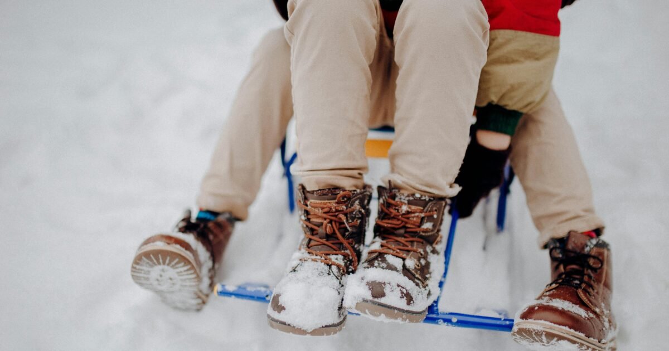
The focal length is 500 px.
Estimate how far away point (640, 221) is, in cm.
92.8
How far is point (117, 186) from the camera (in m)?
1.12
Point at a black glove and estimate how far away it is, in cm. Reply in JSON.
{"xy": [478, 176], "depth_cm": 78.9}
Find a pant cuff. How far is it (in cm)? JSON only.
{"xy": [568, 228], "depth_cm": 78.0}
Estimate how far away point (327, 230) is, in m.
0.68
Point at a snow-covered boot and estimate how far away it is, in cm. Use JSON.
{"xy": [320, 263], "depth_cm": 66.4}
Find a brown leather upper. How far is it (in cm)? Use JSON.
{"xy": [577, 288], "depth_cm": 69.6}
